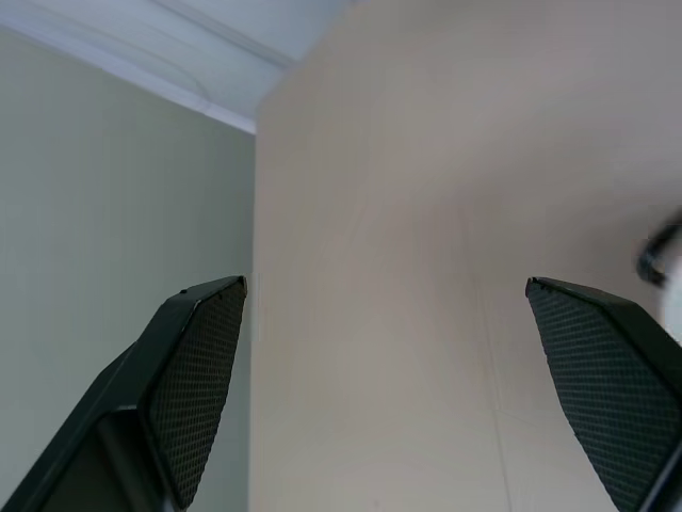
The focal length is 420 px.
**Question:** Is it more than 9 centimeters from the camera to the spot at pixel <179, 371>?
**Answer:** no

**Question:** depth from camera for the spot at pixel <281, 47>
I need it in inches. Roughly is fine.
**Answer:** approx. 32 inches

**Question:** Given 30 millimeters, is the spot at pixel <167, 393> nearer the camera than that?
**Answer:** no

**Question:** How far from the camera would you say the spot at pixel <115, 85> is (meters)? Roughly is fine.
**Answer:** approx. 0.80 meters

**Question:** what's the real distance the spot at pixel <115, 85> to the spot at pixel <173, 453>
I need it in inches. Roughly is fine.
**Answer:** approx. 36 inches

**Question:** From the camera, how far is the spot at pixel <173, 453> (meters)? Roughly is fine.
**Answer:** approx. 0.06 meters

